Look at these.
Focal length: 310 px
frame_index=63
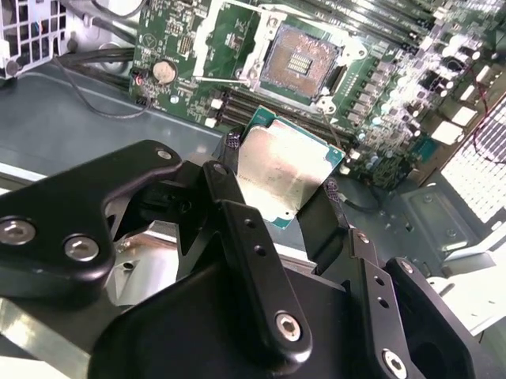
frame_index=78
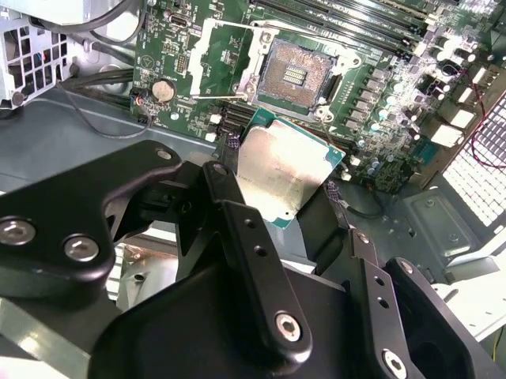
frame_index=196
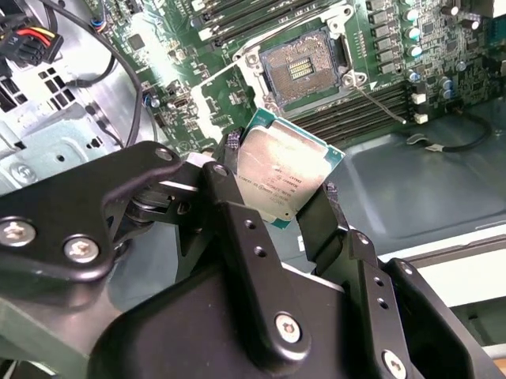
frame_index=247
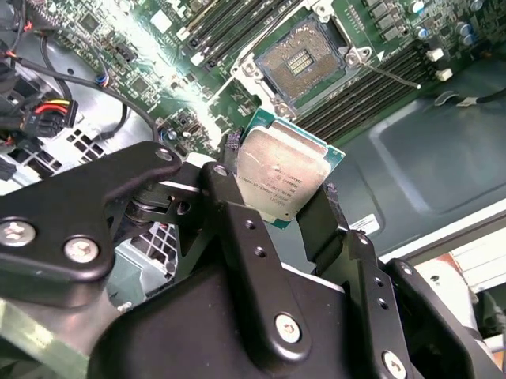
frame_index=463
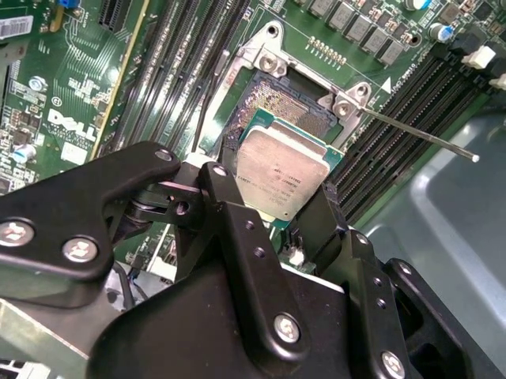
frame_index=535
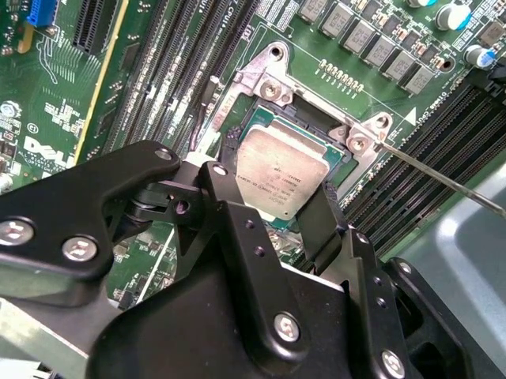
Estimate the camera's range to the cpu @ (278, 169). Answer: 5.7 inches
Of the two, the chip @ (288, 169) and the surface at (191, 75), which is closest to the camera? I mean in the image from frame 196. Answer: the chip @ (288, 169)
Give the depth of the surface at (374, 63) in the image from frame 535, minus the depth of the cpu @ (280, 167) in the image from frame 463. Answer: -0.9 inches
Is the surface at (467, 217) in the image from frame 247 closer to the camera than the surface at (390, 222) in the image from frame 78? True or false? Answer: true
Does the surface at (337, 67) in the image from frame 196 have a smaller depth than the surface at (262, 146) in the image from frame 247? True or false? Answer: false
